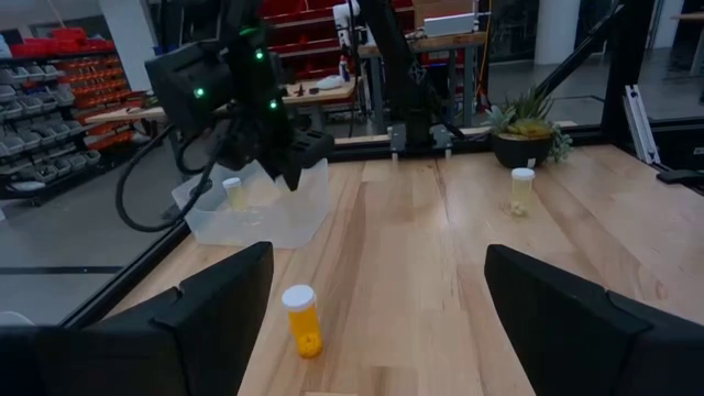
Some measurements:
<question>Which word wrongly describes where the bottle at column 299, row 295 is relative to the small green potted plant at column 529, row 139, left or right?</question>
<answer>right</answer>
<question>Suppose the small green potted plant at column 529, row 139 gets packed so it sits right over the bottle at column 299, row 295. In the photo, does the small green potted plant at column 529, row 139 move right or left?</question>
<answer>left</answer>
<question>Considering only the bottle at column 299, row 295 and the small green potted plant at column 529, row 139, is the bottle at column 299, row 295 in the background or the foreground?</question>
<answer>the foreground</answer>
